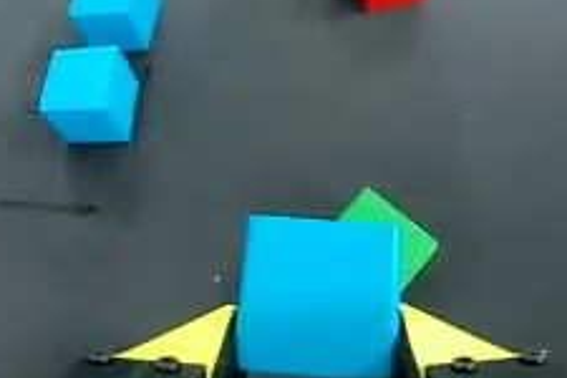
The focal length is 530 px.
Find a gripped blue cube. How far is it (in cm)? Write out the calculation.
Location: (321, 278)
Edges: (240, 292), (398, 305)
Size in the image = sqrt((398 - 240)**2 + (305 - 292)**2) = 159 px
Actual size ~ 3.0 cm
Depth = focal length * actual size / size in the image = 530 * 3.0 / 159 = 10.0 cm
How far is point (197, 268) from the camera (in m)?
0.190
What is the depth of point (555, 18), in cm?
24.2
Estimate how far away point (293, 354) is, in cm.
9.1
